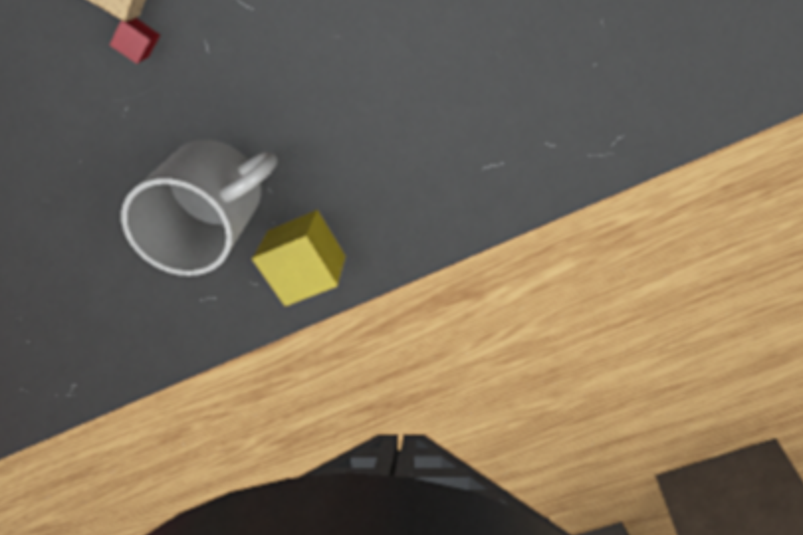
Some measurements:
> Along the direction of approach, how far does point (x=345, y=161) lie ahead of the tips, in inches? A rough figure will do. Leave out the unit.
14
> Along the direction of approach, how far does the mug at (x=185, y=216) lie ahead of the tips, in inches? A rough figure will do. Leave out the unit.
14
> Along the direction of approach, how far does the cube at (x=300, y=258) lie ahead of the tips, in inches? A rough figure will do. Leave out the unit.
13
